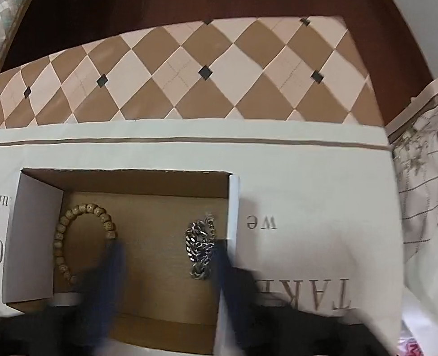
Distance from camera to the surface at [378, 319]: does it exceed 20 inches? Answer: No
Depth estimate for the cardboard box at [34, 230], please. No need to be exact. Answer: Somewhere near 8 inches.
Camera distance of the surface at [371, 219]? No need to be exact. Answer: Close to 9 inches.
Distance of the surface at [291, 30] from the lens? No need to be exact. Answer: Maybe 11 inches.
Tell me how far it is between the cardboard box at [34, 230] and the surface at [389, 164]. No need to be exact. Answer: About 14 inches, straight-line.
Looking from the camera, how much further away is the surface at [80, 110] than the surface at [175, 269]? No need to be exact. Answer: 2 inches farther.
If you measured from the camera, would the surface at [389, 164] or the surface at [191, 351] be closer? Answer: The surface at [191, 351], it seems.
